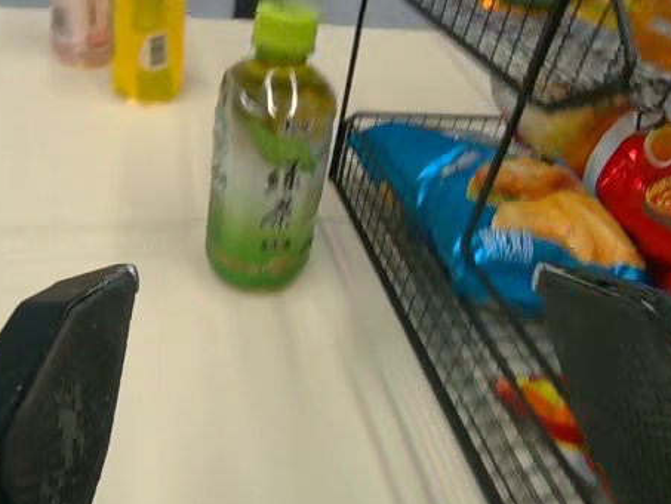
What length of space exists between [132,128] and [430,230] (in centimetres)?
26.6

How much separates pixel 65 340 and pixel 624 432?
7.3 cm

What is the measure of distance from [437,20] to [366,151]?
119 mm

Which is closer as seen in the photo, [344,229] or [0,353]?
[0,353]

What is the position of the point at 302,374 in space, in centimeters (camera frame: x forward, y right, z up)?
(30.0, -1.7, -6.2)

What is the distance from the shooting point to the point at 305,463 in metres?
0.263

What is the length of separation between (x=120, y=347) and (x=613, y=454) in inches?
2.89

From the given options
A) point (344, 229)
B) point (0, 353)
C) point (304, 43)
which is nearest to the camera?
point (0, 353)

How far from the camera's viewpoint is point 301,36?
10.25 inches

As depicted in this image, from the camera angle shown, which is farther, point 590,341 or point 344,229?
point 344,229

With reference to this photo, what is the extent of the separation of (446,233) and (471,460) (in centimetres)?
10.7

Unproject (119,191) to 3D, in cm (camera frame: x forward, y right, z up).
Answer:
(38.4, -14.7, 4.1)

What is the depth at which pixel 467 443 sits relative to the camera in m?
0.280

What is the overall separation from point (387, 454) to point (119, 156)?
0.927ft

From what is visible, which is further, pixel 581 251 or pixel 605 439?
pixel 581 251

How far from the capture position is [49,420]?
2.52 inches

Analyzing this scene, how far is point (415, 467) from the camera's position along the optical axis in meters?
0.271

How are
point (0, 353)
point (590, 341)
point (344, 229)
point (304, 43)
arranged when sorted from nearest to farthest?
point (0, 353) < point (590, 341) < point (304, 43) < point (344, 229)

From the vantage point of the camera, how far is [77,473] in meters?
0.072

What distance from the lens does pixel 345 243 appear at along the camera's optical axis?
0.385m

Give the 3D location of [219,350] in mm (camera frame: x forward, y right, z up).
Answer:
(301, -60, -51)

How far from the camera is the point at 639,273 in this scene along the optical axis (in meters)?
0.295

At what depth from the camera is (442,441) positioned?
0.284 metres
